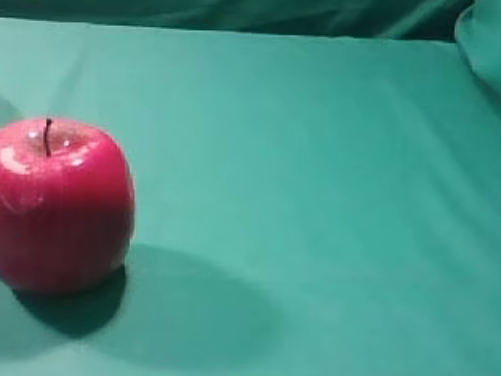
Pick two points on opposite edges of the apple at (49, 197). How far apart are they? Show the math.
Physical size ≈ 7.9 cm
Edges: (49, 119), (49, 293)
Size in pixels = 293 − 119 = 174 px
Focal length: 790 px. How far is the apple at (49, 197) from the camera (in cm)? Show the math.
Distance from the camera = focal length × physical size ÷ size in pixels = 790 × 7.9 ÷ 174 = 35.9 cm
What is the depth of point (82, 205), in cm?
33.5
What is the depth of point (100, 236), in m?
0.346
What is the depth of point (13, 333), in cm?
35.2
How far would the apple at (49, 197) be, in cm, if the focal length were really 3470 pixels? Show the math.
Distance from the camera = focal length × physical size ÷ size in pixels = 3470 × 7.9 ÷ 174 = 157.5 cm
